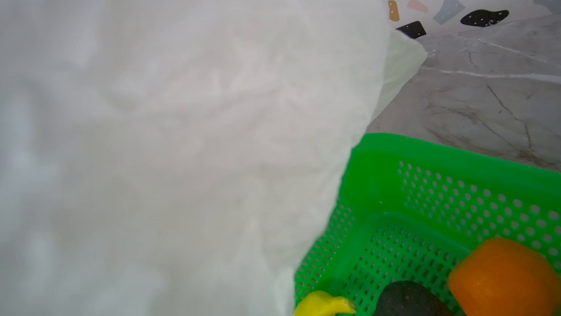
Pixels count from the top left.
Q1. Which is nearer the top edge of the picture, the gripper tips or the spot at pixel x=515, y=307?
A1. The gripper tips are closer to the top edge than the spot at pixel x=515, y=307.

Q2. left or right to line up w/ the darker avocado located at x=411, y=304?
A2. Right, judging by the image.

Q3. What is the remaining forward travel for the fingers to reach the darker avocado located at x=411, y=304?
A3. The darker avocado located at x=411, y=304 is 3.5 cm ahead.

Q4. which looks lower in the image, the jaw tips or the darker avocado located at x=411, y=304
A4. The darker avocado located at x=411, y=304 is lower in the image.

